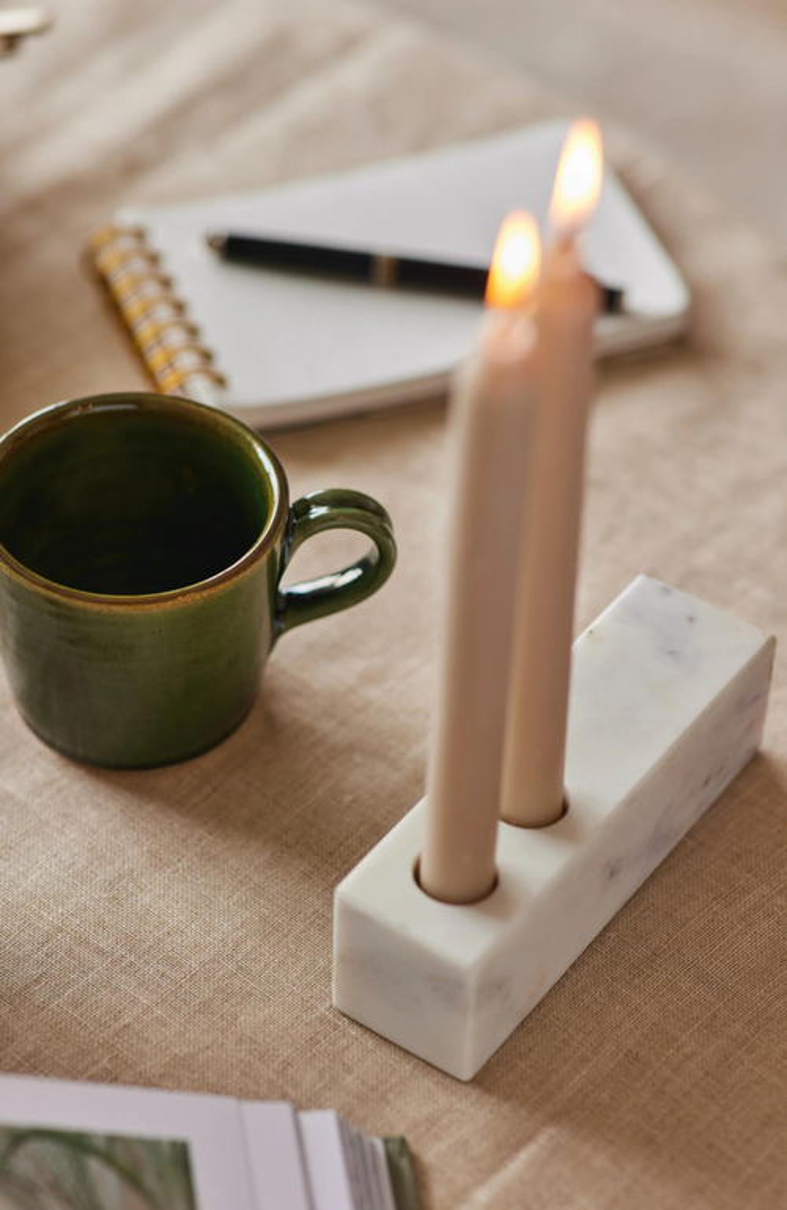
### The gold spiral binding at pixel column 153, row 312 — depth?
71.1 centimeters.

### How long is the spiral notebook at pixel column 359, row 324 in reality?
19.3 centimeters.

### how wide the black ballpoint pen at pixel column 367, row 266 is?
1.0 centimeters.

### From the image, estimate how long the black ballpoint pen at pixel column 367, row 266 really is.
15.2 centimeters.

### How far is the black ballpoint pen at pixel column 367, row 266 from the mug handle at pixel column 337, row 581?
18.1 centimeters.

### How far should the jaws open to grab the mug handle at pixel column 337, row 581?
3.1 centimeters.

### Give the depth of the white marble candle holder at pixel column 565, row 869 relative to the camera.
50.8 centimeters.

